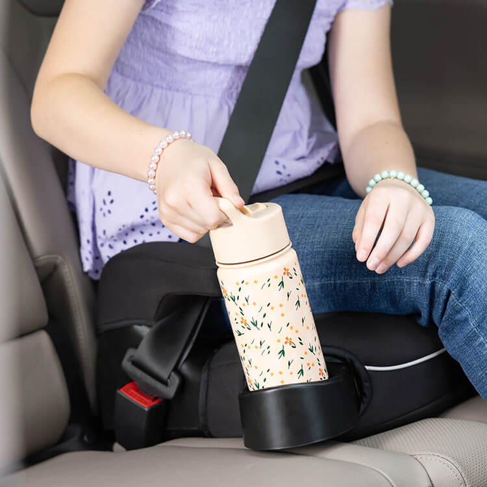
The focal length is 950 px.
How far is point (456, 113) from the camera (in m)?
1.353
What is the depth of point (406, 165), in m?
1.005
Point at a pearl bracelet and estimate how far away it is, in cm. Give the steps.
Pixel: (400, 178)
Edge pixels: (374, 176), (428, 191)
Size in pixels = √((428 − 374)² + (191 − 176)²) = 56 px
Actual size ≈ 5.5 cm
Distance = focal length × actual size / size in pixels = 950 × 5.5 / 56 = 93.3 cm
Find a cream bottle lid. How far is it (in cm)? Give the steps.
Pixel: (249, 232)
Edge pixels: (212, 243), (285, 223)
Size in pixels = √((285 − 212)² + (243 − 223)²) = 76 px
Actual size ≈ 6.2 cm
Distance = focal length × actual size / size in pixels = 950 × 6.2 / 76 = 77.5 cm
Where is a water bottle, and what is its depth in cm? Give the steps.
Pixel: (275, 334)
Edge pixels: (226, 199), (304, 443)
Size in pixels = √((304 − 226)² + (443 − 199)²) = 256 px
Actual size ≈ 21.7 cm
Distance = focal length × actual size / size in pixels = 950 × 21.7 / 256 = 80.5 cm
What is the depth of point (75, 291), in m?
1.093
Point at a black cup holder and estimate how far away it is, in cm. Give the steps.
Pixel: (299, 411)
Edge pixels: (242, 428), (356, 395)
Size in pixels = √((356 − 242)² + (428 − 395)²) = 119 px
Actual size ≈ 10.3 cm
Distance = focal length × actual size / size in pixels = 950 × 10.3 / 119 = 82.2 cm
